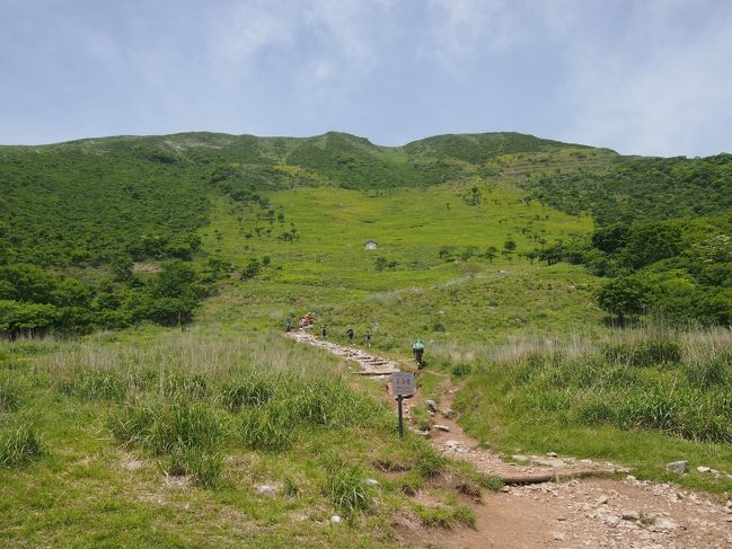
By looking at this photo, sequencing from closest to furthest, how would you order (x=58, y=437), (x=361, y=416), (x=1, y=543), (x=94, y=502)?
(x=1, y=543), (x=94, y=502), (x=58, y=437), (x=361, y=416)

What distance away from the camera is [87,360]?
13414 mm

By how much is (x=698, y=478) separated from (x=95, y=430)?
10.8 metres

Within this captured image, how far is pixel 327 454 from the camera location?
28.4 feet

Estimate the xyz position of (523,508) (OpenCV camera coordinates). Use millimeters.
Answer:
(2642, 3928, 8168)

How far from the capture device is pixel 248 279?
58.4 metres

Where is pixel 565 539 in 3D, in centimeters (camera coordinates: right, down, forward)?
(294, 390, 718)

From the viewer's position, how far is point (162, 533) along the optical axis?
18.8ft

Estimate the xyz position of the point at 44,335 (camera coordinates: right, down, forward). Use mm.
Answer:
(-21173, 4017, 32178)

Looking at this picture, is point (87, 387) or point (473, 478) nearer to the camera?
point (473, 478)

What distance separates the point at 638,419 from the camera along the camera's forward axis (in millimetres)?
10720

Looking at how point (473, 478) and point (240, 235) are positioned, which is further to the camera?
point (240, 235)

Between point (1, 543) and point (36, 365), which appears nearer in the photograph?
point (1, 543)

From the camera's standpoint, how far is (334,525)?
6453 millimetres

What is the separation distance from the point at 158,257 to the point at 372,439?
61542 mm

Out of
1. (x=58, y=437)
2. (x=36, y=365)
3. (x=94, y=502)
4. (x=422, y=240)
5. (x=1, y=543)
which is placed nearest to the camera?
(x=1, y=543)

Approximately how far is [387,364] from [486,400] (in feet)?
26.5

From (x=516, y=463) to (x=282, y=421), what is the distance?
16.0ft

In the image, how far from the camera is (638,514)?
299 inches

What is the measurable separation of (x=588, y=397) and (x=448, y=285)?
31.9 meters

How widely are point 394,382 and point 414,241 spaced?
225ft

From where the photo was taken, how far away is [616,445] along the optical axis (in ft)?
32.6

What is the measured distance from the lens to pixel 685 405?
1080 centimetres
